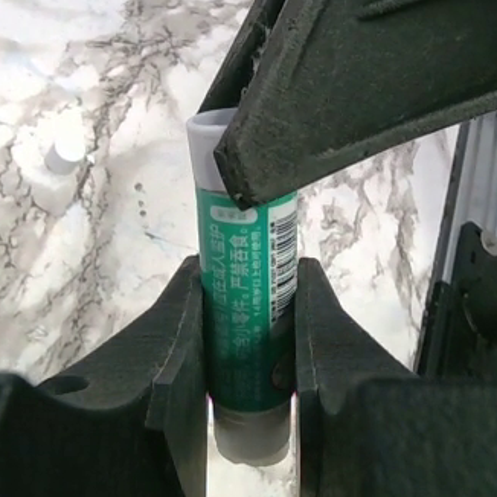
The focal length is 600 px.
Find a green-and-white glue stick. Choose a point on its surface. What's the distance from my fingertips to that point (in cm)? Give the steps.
Where the fingertips would meet: pixel (257, 272), depth ≈ 14.9 cm
Green-and-white glue stick: pixel (246, 246), depth ≈ 10.5 cm
Forward = object depth - fingertip depth = 10.5 - 14.9 = -4.4 cm
Right of the fingertips ≈ 0.0 cm
Down from the fingertips ≈ -1.0 cm
Total distance = √(forward² + right² + down²) = √((-4.4)² + 0.0² + (-1.0)²) = 4.5 cm
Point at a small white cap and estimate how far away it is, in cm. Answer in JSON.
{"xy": [264, 448], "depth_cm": 4.8}
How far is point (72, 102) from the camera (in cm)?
41.3
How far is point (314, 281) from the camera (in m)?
0.124
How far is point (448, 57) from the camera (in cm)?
11.1
